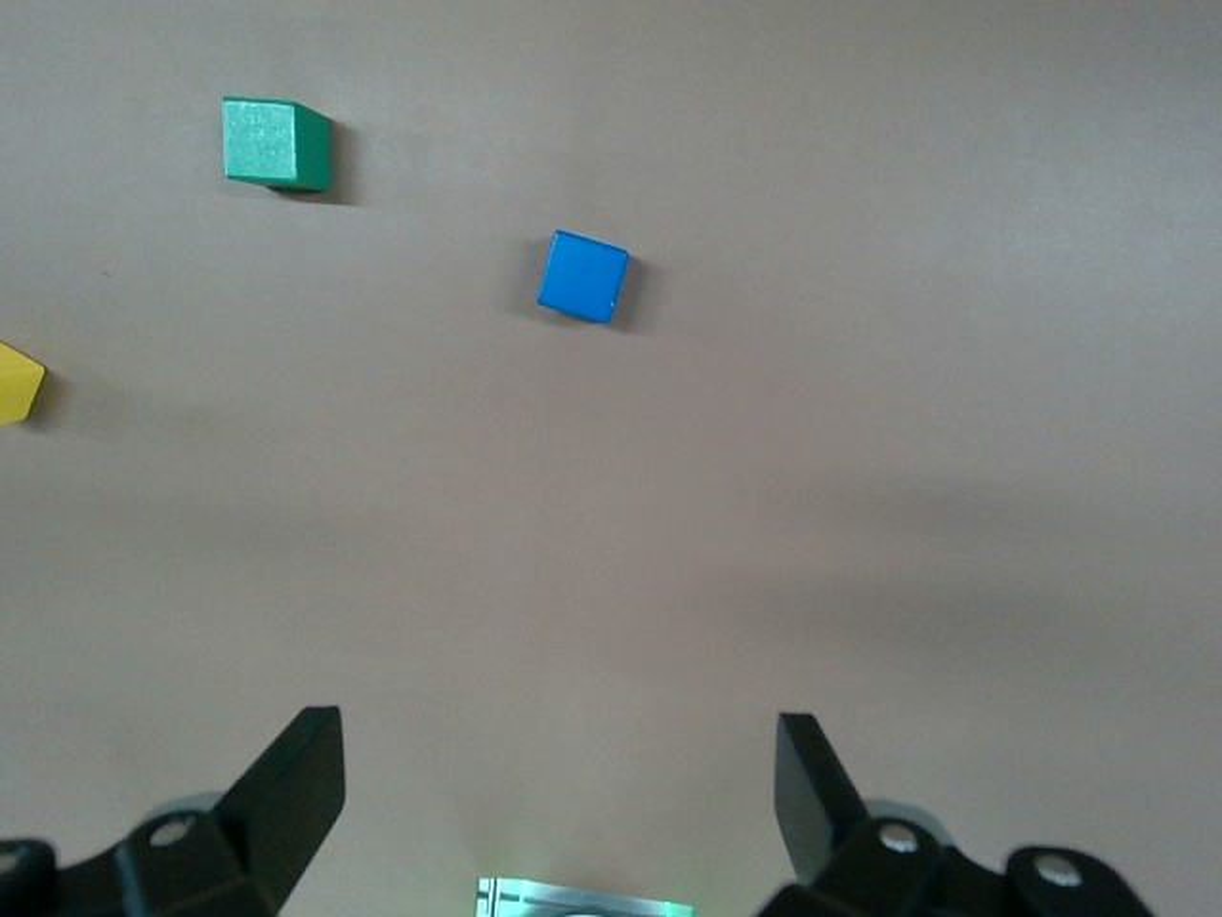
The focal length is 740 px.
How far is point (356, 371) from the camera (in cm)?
55.4
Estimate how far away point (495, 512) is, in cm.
57.4
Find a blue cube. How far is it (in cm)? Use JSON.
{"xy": [583, 276], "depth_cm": 48.4}
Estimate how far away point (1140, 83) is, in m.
0.48
